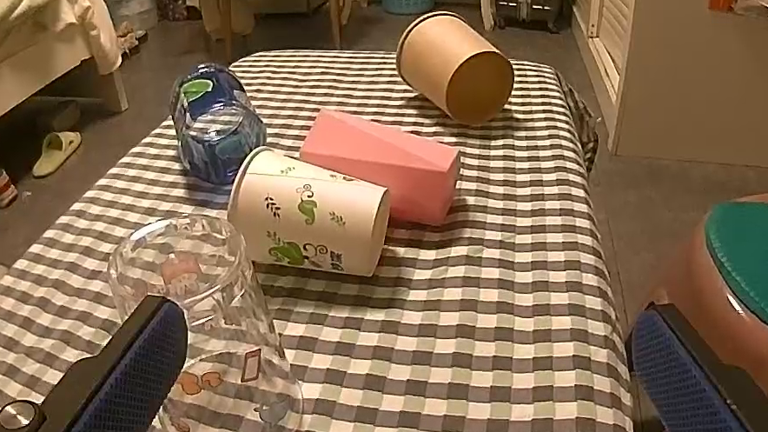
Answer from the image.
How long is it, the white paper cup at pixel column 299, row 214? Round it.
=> I'd put the white paper cup at pixel column 299, row 214 at 0.09 metres.
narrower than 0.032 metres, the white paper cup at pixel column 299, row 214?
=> No
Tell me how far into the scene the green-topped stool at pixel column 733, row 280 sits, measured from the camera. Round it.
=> Roughly 0.36 metres from the viewpoint.
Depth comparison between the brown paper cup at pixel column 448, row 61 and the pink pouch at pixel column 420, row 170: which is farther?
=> Farther: the brown paper cup
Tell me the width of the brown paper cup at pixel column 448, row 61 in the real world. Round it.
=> Maybe 0.07 metres.
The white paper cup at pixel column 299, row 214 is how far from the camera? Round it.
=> Maybe 0.29 metres.
